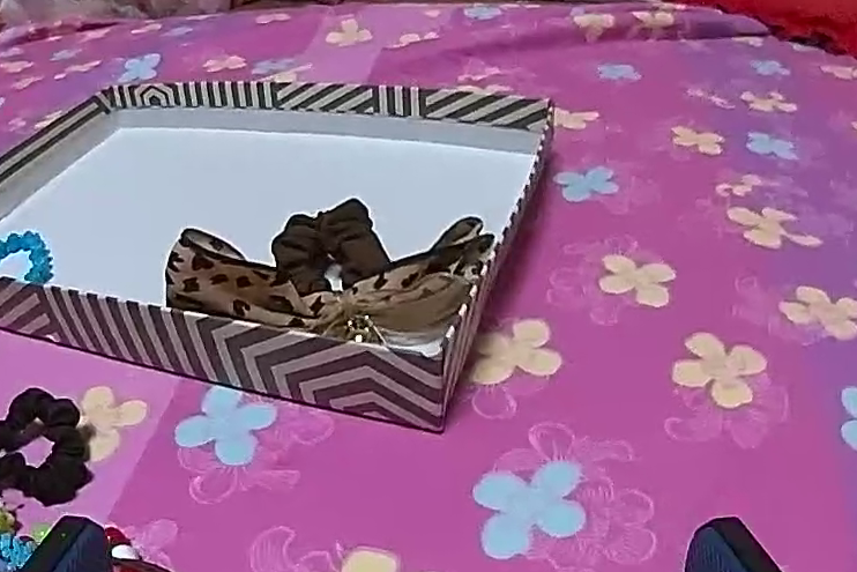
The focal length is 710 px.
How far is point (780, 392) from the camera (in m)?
0.248
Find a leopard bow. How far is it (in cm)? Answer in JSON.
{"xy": [411, 301], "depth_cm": 27.9}
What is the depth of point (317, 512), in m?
0.228
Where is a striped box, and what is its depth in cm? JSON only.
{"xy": [385, 384], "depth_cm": 24.0}
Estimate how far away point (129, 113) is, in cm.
49.4
